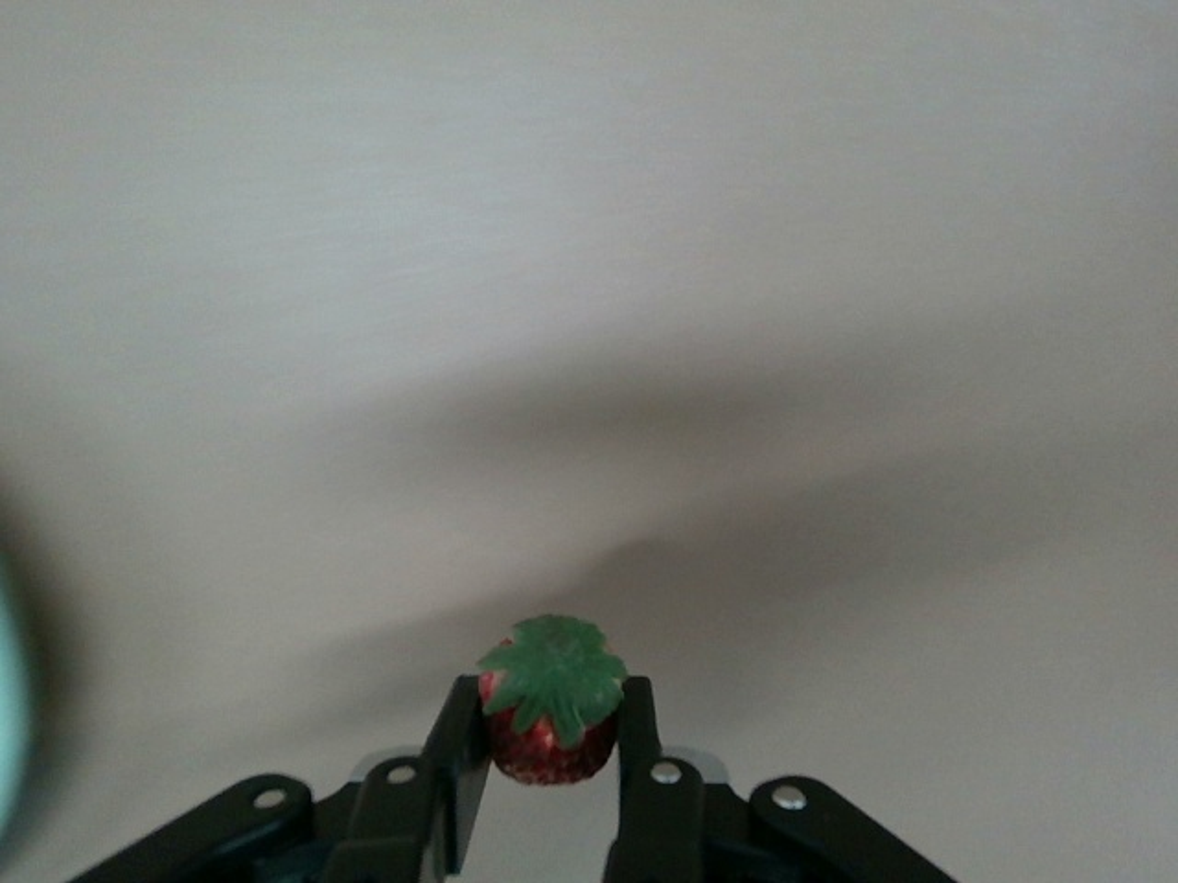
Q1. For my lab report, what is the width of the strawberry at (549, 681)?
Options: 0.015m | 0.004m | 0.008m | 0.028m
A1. 0.028m

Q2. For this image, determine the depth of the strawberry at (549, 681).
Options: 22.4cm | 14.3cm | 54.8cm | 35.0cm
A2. 14.3cm

